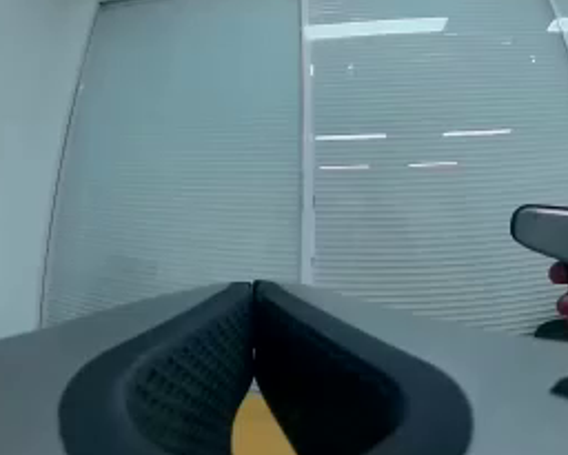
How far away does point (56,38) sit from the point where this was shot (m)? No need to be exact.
1.41
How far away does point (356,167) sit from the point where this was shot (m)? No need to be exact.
1.26
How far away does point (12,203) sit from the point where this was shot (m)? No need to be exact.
1.36
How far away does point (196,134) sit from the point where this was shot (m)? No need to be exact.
1.33
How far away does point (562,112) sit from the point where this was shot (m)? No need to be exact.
1.17
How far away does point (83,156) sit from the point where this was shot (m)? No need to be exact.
1.39
